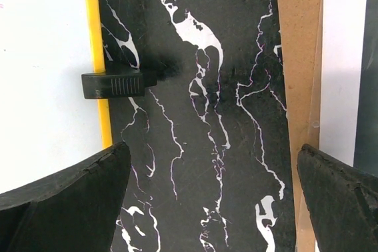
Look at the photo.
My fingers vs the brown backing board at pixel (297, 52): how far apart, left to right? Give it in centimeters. Maybe 3.9cm to the right.
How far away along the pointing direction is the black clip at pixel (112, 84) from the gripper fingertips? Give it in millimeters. 26mm ahead.
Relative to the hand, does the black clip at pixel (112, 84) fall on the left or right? From what I can see, left.
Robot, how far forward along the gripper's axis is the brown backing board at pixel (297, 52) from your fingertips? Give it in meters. Estimated 0.025m.
